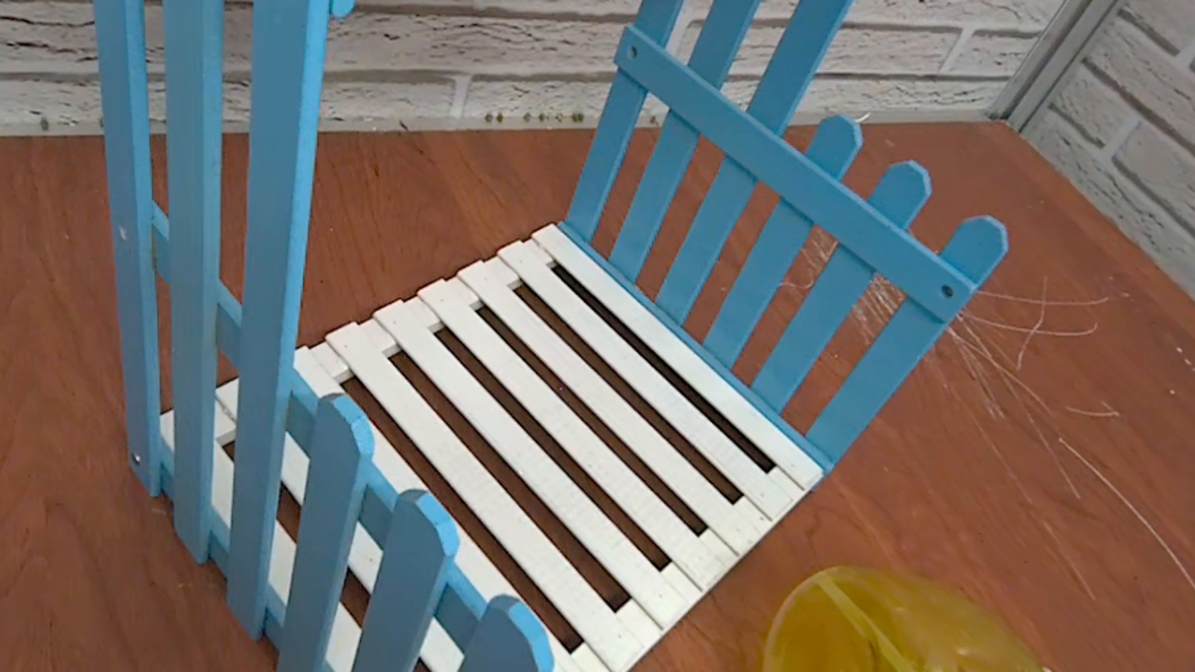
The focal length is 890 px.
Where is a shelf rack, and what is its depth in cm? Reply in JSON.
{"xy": [654, 455], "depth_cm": 46.3}
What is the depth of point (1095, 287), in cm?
70.6
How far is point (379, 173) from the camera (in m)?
0.58
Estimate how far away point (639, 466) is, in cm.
46.7
